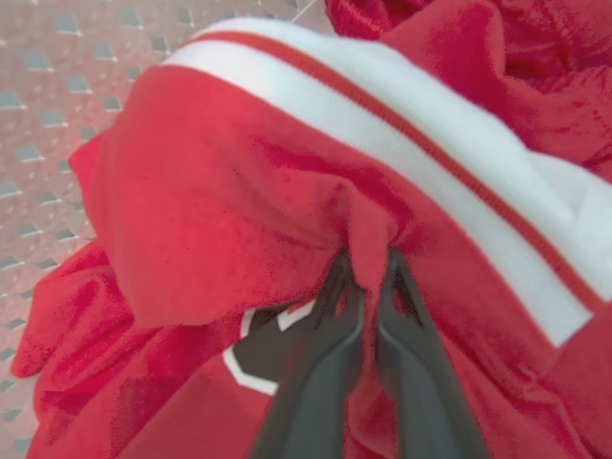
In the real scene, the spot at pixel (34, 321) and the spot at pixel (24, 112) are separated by 3.0 in, point to point.
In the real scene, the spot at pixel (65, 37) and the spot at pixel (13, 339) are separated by 4.0 in, point to point.
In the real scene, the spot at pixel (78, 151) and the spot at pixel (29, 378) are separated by 3.4 in, point to point.
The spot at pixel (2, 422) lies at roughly 6.0 in from the camera.
